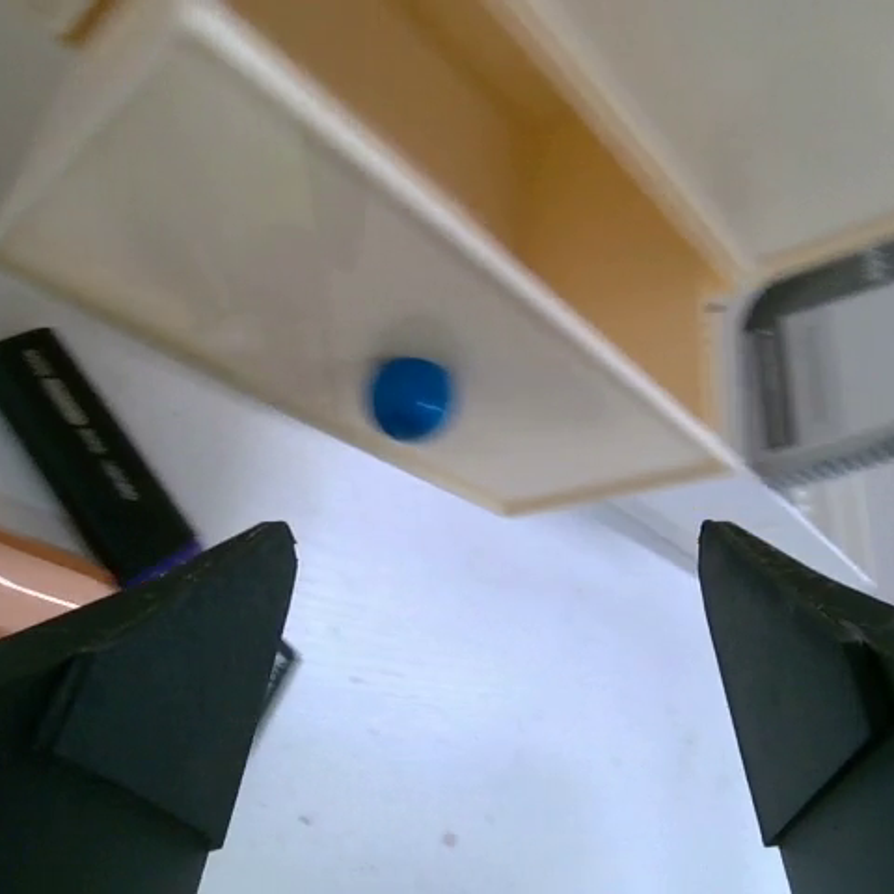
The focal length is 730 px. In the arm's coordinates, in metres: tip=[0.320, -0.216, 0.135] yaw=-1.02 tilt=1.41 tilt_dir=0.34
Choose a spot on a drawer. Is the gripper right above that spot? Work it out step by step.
Drawer: at (304, 194)
Where the gripper would land: (177, 615)
Error right in the image: about -0.064 m, ignoring height (the point only appears right of the landing spot because of the viewpoint)
Error up in the image: about 0.033 m
Image right, in the arm's axes = (cos(yaw), sin(yaw)) = (cos(-1.02), sin(-1.02)) = (0.523, -0.852)
Image up, in the arm's axes = (-sin(yaw), cos(yaw)) = (0.852, 0.523)
Move = error right * image right + error up * image up = -0.064 * (0.523, -0.852) + 0.033 * (0.852, 0.523) = (-0.005, 0.072) m
New position = tip + move = (0.320, -0.216) + (-0.005, 0.072) = (0.315, -0.144) m
Length of the move = sqrt((-0.005)^2 + 0.072^2) = 0.072 m
Lined up (within 0.02 m)? 0.072 >= 0.02, so no
